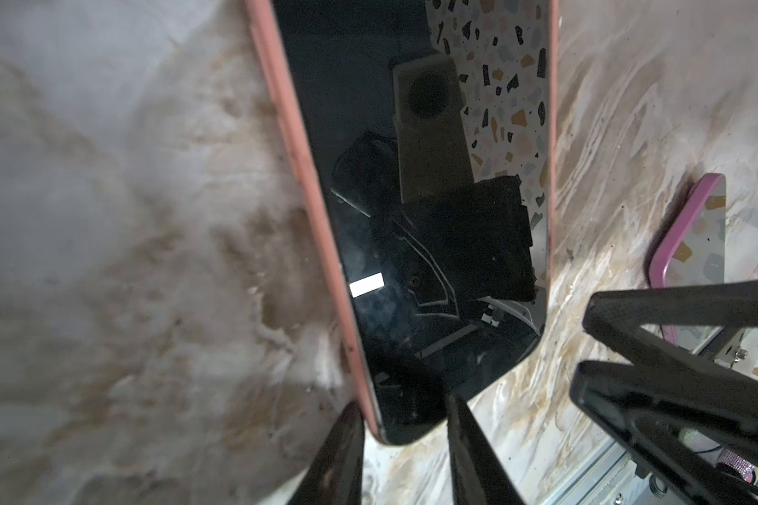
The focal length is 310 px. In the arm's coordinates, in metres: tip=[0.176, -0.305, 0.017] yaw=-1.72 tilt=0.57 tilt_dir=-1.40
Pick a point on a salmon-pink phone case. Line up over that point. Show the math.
Salmon-pink phone case: at (289, 134)
Where the gripper would land: (402, 423)
Offset right in the image ≈ -0.024 m
Offset up in the image ≈ 0.077 m
Image right, in the arm's axes = (cos(yaw), sin(yaw)) = (cos(-1.72), sin(-1.72)) = (-0.149, -0.989)
Image up, in the arm's axes = (-sin(yaw), cos(yaw)) = (0.989, -0.149)
Move = offset right × image right + offset up × image up = -0.024 × (-0.149, -0.989) + 0.077 × (0.989, -0.149) = (0.080, 0.012) m
Goal = tip + move = (0.176, -0.305) + (0.080, 0.012) = (0.256, -0.293) m
Length of the move = √(0.080² + 0.012²) = 0.081 m
Lined up to begin with (within 0.02 m)? 0.081 ≥ 0.02, so no
